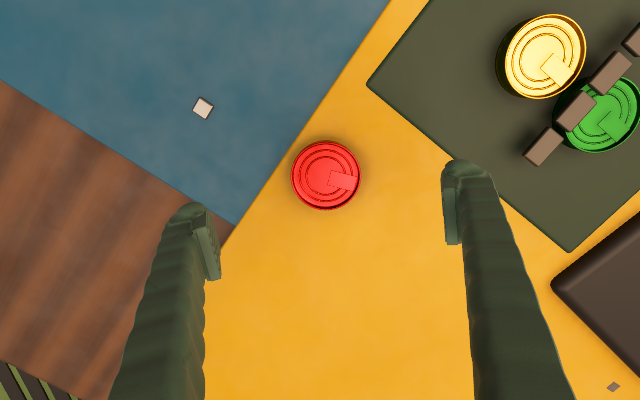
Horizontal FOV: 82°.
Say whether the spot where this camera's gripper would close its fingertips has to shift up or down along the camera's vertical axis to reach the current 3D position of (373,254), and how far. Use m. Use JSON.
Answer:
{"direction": "down", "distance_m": 0.046}

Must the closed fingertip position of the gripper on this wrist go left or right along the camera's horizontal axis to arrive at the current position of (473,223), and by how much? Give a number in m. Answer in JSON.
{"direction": "right", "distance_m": 0.058}

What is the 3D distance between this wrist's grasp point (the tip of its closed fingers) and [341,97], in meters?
0.122

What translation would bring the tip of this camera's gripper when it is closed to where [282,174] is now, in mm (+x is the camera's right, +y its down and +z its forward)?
(-38, -30, 99)

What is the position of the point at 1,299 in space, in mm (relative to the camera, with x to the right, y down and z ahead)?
(-335, 105, 386)

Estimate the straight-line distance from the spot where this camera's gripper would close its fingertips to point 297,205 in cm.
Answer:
11.1

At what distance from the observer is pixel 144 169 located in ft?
1.101

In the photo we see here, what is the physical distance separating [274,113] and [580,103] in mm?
246

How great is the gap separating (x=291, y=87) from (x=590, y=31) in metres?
0.243

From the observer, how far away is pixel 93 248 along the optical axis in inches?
14.42

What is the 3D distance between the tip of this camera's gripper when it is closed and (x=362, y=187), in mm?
110

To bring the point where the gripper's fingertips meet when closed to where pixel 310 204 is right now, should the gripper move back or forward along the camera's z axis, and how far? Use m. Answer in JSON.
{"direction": "forward", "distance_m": 0.095}

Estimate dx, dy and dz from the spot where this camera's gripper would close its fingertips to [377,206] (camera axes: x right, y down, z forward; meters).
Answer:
(0.049, -0.001, 0.108)

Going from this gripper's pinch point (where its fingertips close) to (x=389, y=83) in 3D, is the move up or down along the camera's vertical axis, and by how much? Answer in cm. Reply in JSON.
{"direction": "up", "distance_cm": 10.4}

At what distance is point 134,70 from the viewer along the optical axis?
309 millimetres

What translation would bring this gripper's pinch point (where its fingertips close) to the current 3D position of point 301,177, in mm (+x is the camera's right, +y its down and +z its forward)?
(-21, -27, 89)

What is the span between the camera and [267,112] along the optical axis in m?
0.318

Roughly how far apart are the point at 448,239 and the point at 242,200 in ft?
0.675

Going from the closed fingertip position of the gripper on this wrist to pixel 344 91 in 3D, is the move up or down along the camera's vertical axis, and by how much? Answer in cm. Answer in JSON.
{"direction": "up", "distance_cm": 9.8}

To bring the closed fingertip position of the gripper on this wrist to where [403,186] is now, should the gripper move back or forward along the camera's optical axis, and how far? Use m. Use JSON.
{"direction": "forward", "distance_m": 0.102}
